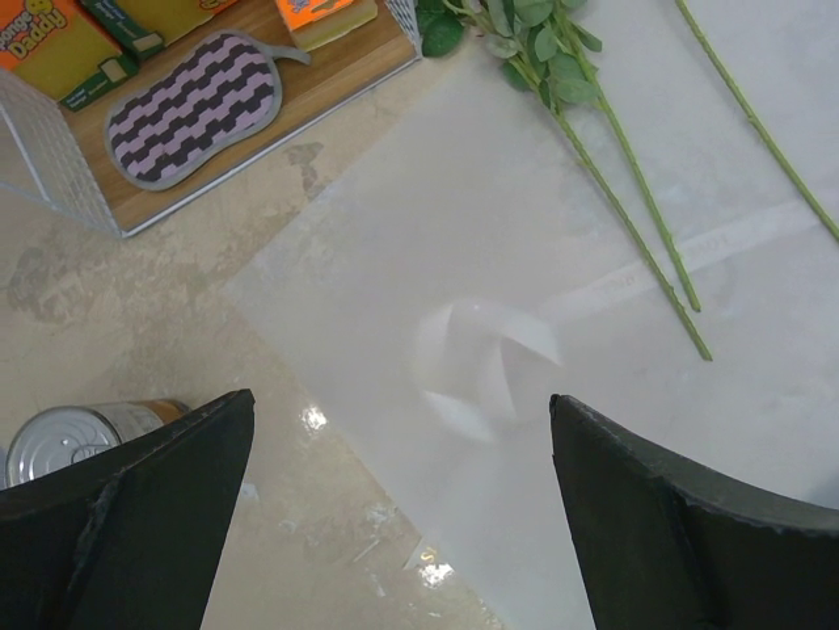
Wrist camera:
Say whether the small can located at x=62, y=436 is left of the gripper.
yes

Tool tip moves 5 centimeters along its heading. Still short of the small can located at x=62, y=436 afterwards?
yes

